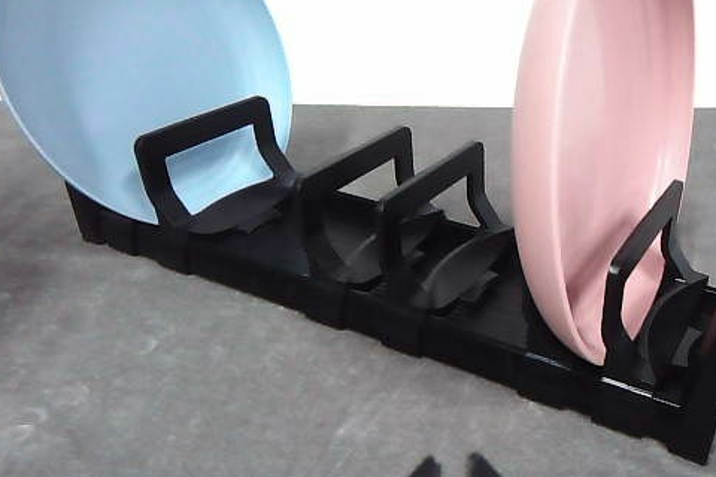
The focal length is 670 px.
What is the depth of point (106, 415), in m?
0.304
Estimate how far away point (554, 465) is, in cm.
28.2
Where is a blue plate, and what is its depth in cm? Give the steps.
Position in the image: (108, 51)
Opposite edges: (2, 92), (290, 92)
Size in pixels = 290 − 2 = 288 px
Real size ≈ 18.8 cm
Depth = focal length × real size / size in pixels = 670 × 18.8 / 288 = 43.7 cm
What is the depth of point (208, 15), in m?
0.458
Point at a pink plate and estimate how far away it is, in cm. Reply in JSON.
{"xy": [606, 76], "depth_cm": 32.8}
